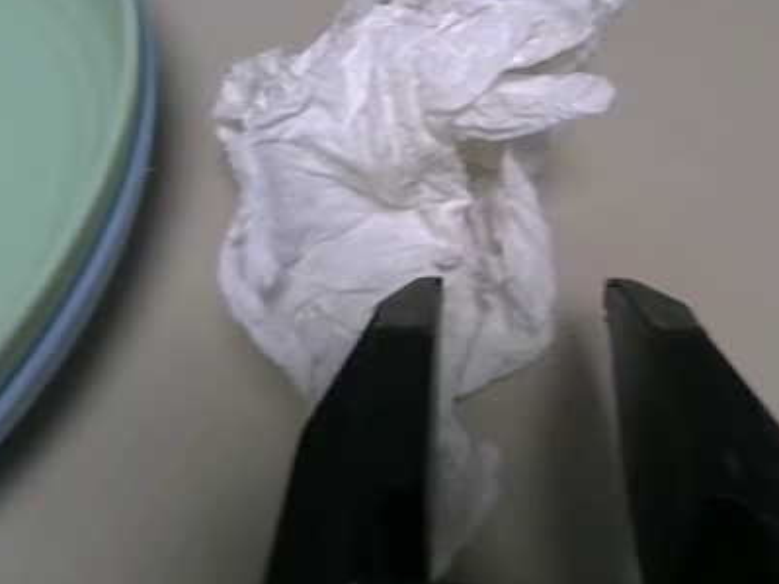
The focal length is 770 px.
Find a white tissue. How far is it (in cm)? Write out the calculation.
Pixel: (387, 145)
Edge pixels: (240, 188), (551, 266)
Span in the image = sqrt((551 - 240)**2 + (266 - 188)**2) = 321 px
Physical span ~ 5.2 cm
Depth = focal length * physical span / span in the image = 770 * 5.2 / 321 = 12.5 cm
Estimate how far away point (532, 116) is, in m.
0.11
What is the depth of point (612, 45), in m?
0.18
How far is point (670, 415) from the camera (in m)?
0.08
